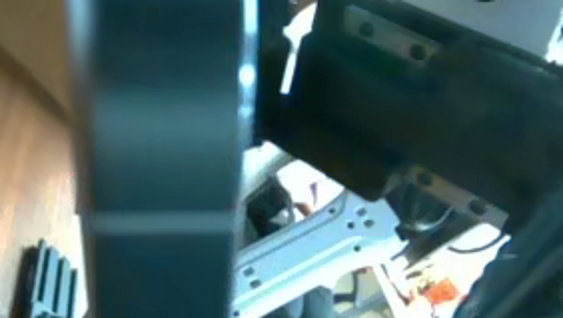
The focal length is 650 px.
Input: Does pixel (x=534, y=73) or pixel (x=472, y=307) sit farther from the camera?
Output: pixel (x=534, y=73)
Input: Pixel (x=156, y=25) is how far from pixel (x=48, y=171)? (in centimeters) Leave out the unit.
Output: 82
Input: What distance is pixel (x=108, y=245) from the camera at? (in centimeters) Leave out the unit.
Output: 5
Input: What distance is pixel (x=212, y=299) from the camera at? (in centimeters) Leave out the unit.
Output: 6
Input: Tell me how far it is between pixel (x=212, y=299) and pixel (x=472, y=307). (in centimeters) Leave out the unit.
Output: 13
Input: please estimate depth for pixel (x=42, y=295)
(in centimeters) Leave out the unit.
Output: 61
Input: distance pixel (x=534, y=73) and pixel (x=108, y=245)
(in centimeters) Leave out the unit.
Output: 19
